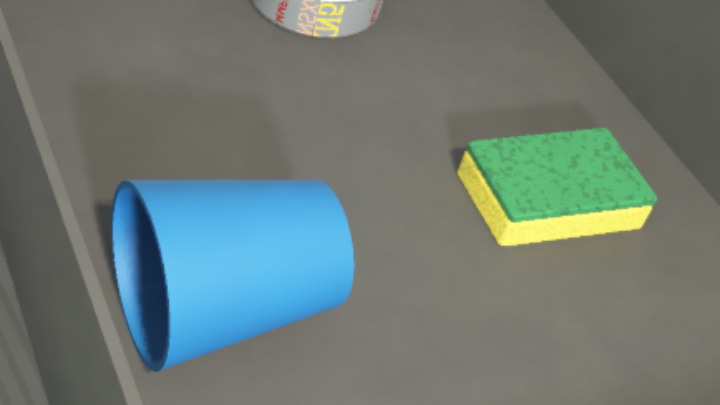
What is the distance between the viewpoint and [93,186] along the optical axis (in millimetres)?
601

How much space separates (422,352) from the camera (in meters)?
0.574

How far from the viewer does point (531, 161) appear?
2.140ft

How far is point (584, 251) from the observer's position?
2.128ft

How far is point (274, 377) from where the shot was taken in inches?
21.38

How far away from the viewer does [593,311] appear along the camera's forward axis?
0.619m

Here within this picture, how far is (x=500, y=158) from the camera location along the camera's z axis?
64.9 centimetres

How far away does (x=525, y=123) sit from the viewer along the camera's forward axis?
28.15 inches

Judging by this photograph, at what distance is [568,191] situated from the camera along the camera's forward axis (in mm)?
641
